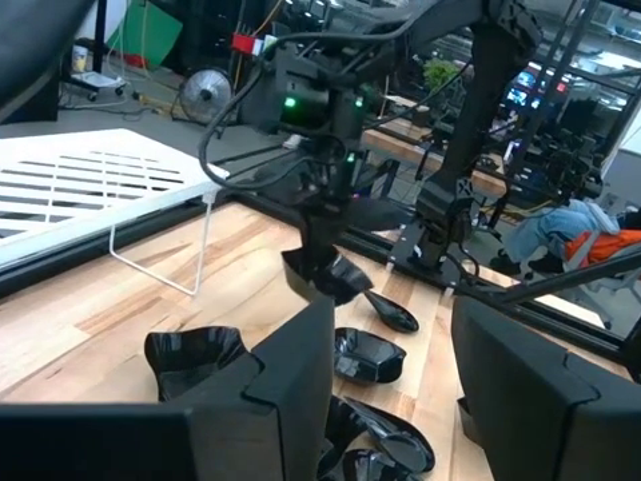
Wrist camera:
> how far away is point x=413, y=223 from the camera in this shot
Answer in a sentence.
The depth of point x=413, y=223 is 0.752m.
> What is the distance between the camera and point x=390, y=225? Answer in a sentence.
Point x=390, y=225 sits 0.528m from the camera.
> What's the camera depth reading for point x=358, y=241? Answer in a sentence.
Point x=358, y=241 lies at roughly 0.777m from the camera.
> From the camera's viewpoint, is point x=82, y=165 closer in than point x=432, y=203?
yes
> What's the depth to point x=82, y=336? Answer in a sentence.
Point x=82, y=336 sits 0.426m from the camera.
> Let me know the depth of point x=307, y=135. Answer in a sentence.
The depth of point x=307, y=135 is 0.425m.
